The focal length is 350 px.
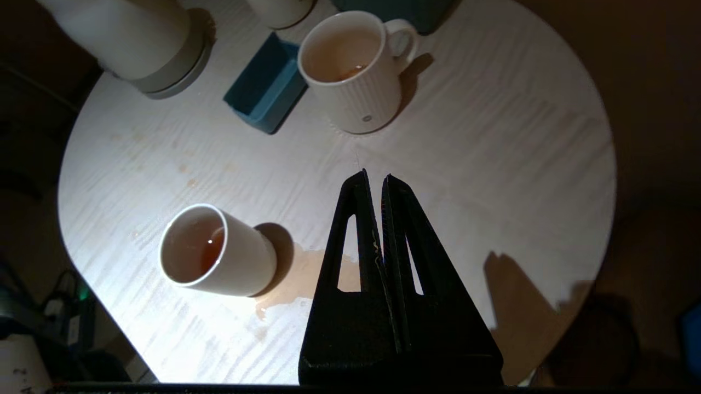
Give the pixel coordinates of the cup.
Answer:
(351,74)

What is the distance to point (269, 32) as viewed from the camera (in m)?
0.538

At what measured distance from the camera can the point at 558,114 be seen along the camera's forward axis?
0.356 metres

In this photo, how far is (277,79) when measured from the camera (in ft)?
1.596

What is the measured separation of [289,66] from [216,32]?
0.189m

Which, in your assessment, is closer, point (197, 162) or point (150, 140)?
point (197, 162)

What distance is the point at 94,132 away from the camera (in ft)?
1.929

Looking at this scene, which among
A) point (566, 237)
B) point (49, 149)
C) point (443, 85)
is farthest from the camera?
point (49, 149)

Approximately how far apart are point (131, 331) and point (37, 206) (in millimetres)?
2123

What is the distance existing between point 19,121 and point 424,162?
2609 mm

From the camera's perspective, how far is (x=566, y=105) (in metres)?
0.356

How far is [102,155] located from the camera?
55.8 centimetres

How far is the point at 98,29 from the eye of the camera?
447 millimetres

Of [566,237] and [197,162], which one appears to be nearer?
[566,237]

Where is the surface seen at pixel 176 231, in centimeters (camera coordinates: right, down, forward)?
(-16.1, 3.1, 32.5)

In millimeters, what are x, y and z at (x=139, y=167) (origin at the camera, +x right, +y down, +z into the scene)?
(-312, -47, 518)

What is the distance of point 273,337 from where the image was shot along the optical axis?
35.7 cm

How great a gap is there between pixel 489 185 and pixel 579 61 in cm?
17.2
